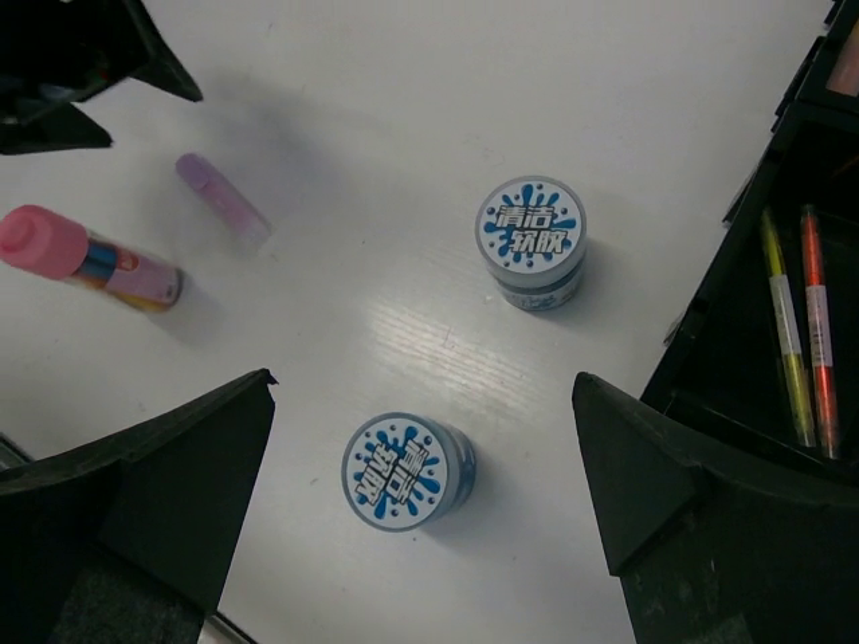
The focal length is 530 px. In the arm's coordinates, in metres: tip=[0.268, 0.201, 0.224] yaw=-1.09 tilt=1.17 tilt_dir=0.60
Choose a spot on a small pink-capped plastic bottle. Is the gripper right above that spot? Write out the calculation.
Small pink-capped plastic bottle: pixel (46, 244)
Going straight down, the gripper lands at: (518, 435)
Gap right in the image ~ -0.271 m
Gap up in the image ~ 0.108 m
Image right, in the arm's axes = (cos(yaw), sin(yaw)) = (cos(-1.09), sin(-1.09)) = (0.462, -0.887)
Image up, in the arm's axes = (-sin(yaw), cos(yaw)) = (0.887, 0.462)
Move = gap right * image right + gap up * image up = -0.271 * (0.462, -0.887) + 0.108 * (0.887, 0.462) = (-0.029, 0.290) m
Target = tip + move = (0.268, 0.201) + (-0.029, 0.290) = (0.239, 0.491) m
Length of the move = sqrt((-0.029)**2 + 0.290**2) = 0.291 m
Lined up (within 0.02 m)? 0.291 >= 0.02, so no
